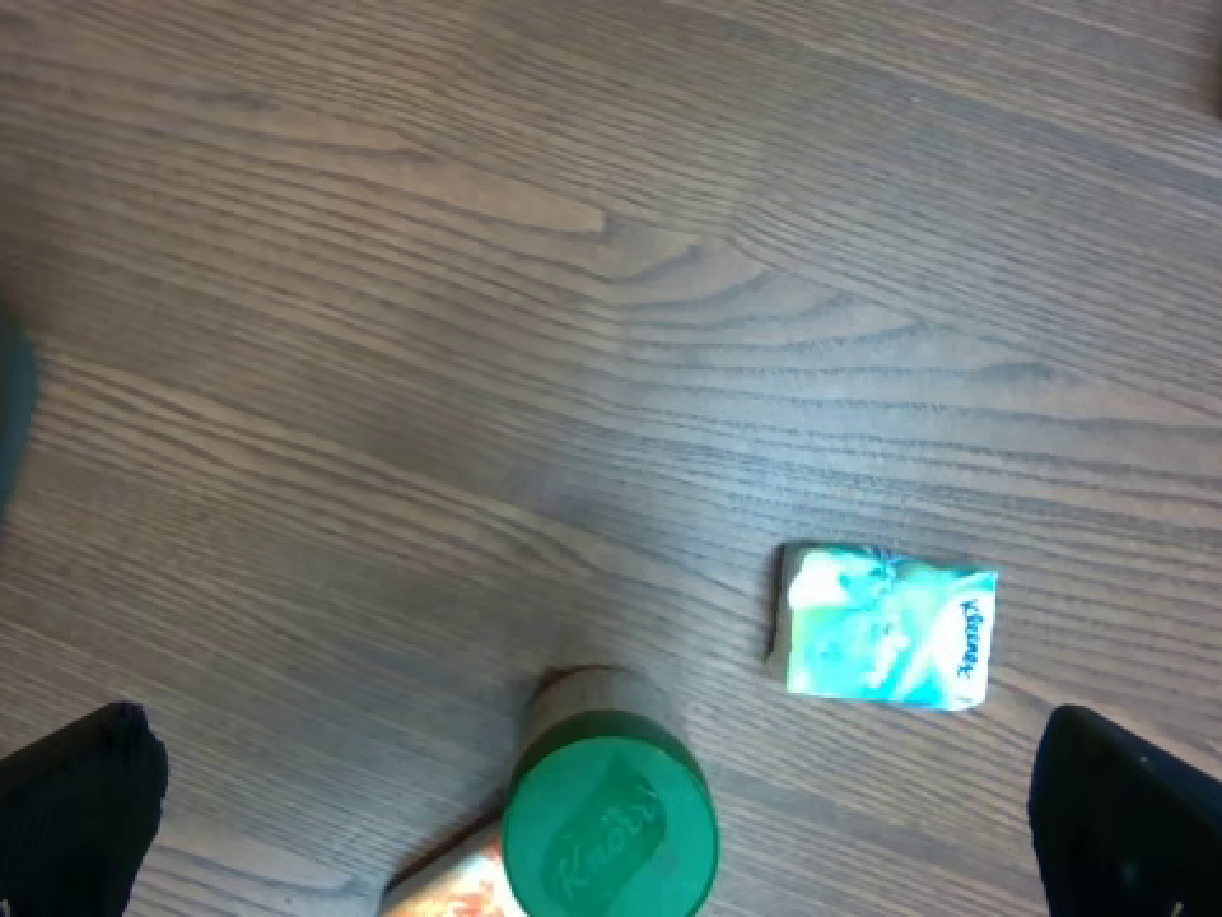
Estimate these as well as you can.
The real-world width of the teal packet at <884, 620> is close to 5.3 cm.
Tip to tip, the teal packet at <884, 620> measures about 7.4 cm.
distance from the green-lidded can at <607, 813> to the teal packet at <884, 620> is roughly 12.5 cm
